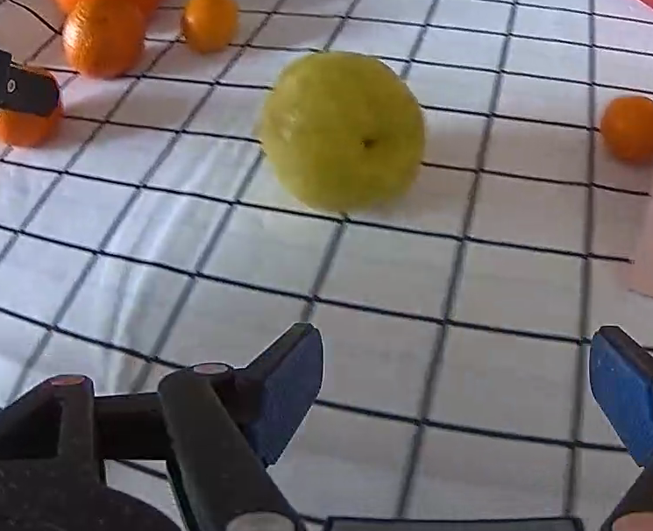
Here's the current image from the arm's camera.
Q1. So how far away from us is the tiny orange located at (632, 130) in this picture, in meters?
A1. 0.246 m

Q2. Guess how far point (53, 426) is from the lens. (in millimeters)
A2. 85 mm

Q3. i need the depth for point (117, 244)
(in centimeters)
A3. 26.1 cm

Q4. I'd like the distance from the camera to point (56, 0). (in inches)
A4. 14.1 in

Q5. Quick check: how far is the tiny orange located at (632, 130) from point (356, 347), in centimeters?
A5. 14.5 cm

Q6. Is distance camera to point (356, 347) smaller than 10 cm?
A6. no

